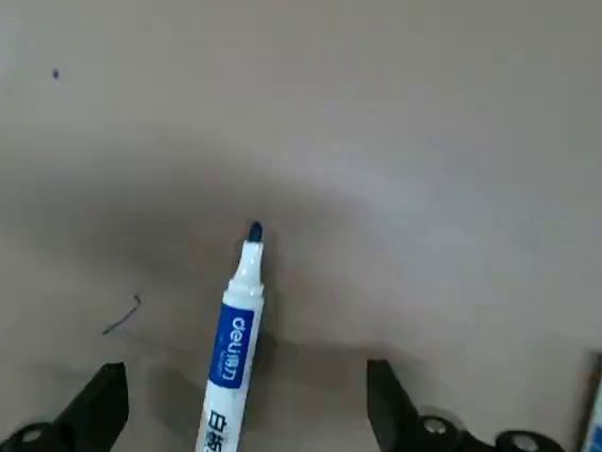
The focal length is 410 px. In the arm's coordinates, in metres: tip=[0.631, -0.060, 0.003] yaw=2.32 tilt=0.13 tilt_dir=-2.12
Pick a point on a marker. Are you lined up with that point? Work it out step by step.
Marker: at (234, 340)
Going straight down, the gripper lands at: (250, 364)
Error right in the picture: about -0.004 m
Error up in the picture: about 0.013 m
Picture right, in the arm's axes = (cos(yaw), sin(yaw)) = (cos(2.32), sin(2.32)) = (-0.681, 0.732)
Picture up, in the arm's axes = (-sin(yaw), cos(yaw)) = (-0.732, -0.681)
Move = error right * picture right + error up * picture up = -0.004 * (-0.681, 0.732) + 0.013 * (-0.732, -0.681) = (-0.007, -0.012) m
Goal = tip + move = (0.631, -0.060) + (-0.007, -0.012) = (0.624, -0.072) m
Distance to move = sqrt((-0.007)^2 + (-0.012)^2) = 0.014 m
Lined up (within 0.02 m)? 0.014 < 0.02, so yes
